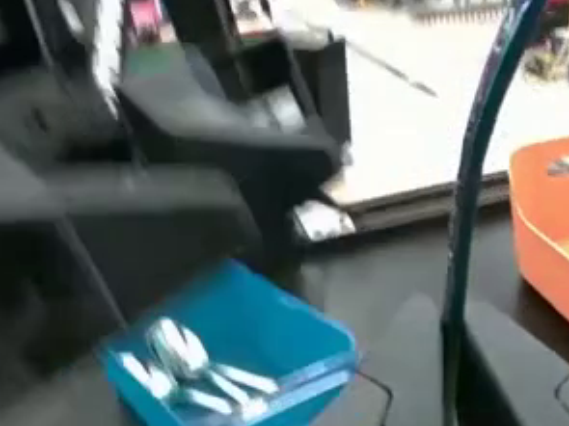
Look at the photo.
Query: Relative to the camera, is point (x=525, y=164) farther off than point (x=548, y=120)?
Result: Nope
Query: Quick one: depth of point (x=12, y=361)? [cm]
Result: 14.0 centimetres
Query: What's the straight distance from point (x=525, y=164) over to point (x=12, y=361)? [cm]
Result: 50.8 centimetres
Query: If I'm looking through this camera, how far away is point (x=431, y=135)? [cm]
Result: 288.6 centimetres
Query: What distance is there between point (x=438, y=276) and point (x=230, y=132)? [cm]
Result: 47.6 centimetres
Query: Is point (x=230, y=132) further back in the scene than point (x=12, y=95)?
Result: Nope
Query: Find the distance between point (x=12, y=95) and point (x=431, y=135). [cm]
Result: 282.9 centimetres
Query: What's the camera depth reading for point (x=438, y=276)? [cm]
Result: 59.3 centimetres
